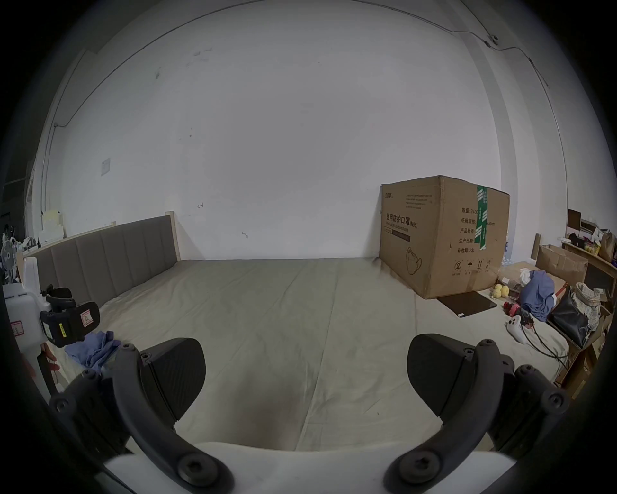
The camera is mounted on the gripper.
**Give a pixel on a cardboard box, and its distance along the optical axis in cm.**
441,233, 57.3cm

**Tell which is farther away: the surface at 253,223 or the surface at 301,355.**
the surface at 253,223

